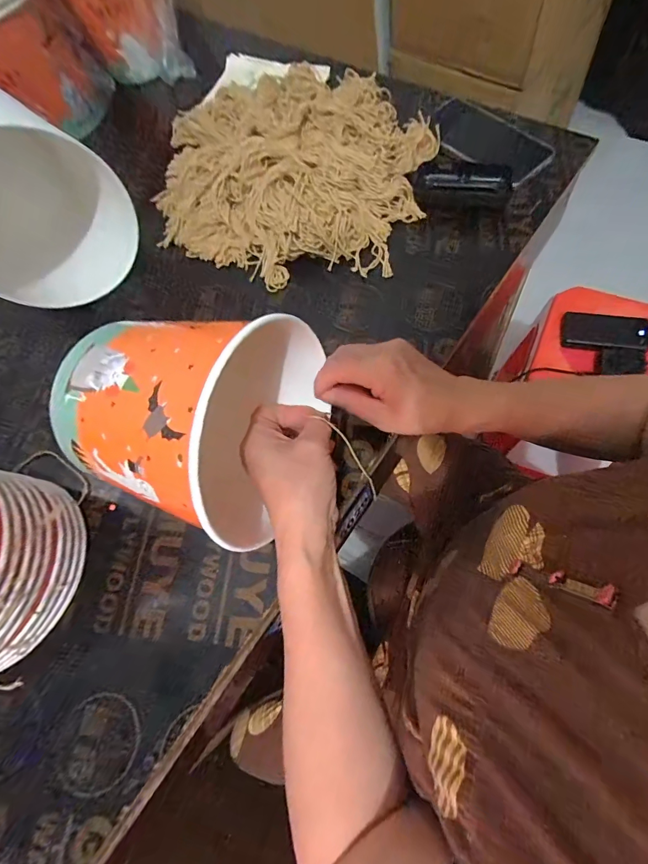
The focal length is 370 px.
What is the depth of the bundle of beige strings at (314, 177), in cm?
44.1
